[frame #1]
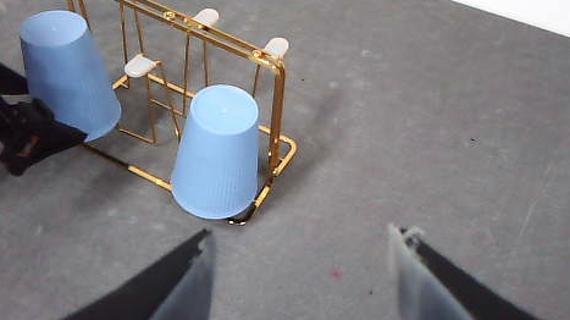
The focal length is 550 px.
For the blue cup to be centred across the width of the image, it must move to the right.
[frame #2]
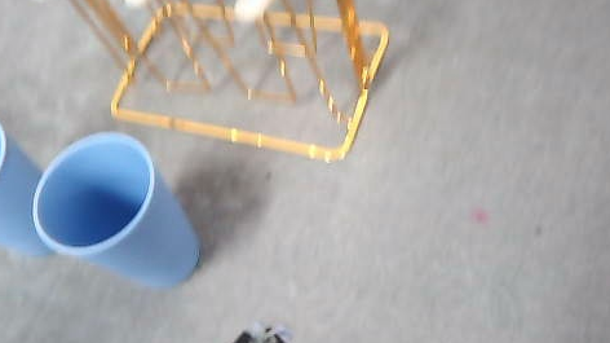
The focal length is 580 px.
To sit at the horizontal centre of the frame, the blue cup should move right.
